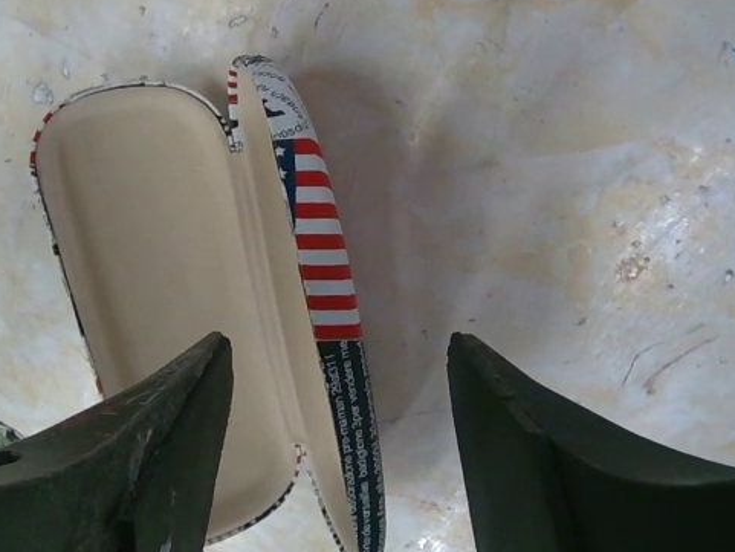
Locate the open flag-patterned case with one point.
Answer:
(176,289)

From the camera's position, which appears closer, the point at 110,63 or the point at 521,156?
the point at 521,156

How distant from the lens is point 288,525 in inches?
10.02

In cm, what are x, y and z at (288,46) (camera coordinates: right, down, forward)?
(-2.5, -7.1, 18.5)

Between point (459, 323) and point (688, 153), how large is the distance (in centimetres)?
8.4

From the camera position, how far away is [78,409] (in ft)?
0.877

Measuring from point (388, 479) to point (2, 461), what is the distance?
6.89 inches

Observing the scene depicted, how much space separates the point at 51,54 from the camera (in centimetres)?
20.9

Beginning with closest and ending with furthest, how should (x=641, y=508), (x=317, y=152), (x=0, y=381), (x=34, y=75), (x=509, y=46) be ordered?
(x=641, y=508), (x=317, y=152), (x=509, y=46), (x=34, y=75), (x=0, y=381)

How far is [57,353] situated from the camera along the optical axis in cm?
25.9

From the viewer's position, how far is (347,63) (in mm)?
181

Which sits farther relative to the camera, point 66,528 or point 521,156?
point 521,156

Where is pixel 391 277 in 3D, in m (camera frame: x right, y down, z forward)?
(0.008, 0.000, 0.201)

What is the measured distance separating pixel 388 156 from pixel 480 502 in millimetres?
109

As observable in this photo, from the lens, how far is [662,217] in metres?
0.171

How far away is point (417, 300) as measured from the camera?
202 millimetres

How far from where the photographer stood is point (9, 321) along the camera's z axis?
26.1cm

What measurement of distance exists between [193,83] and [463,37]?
9.0 centimetres
